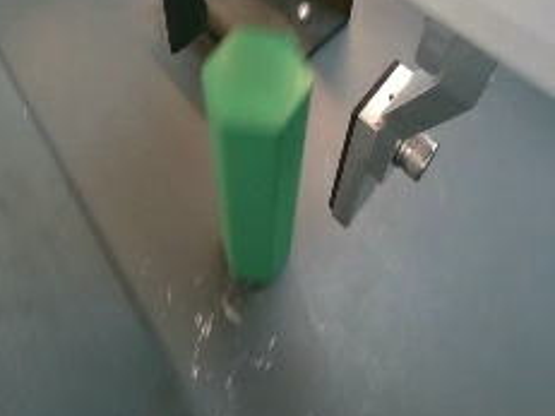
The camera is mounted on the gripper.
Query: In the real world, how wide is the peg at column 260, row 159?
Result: 3.4 cm
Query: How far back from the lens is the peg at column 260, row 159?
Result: 13.8 cm
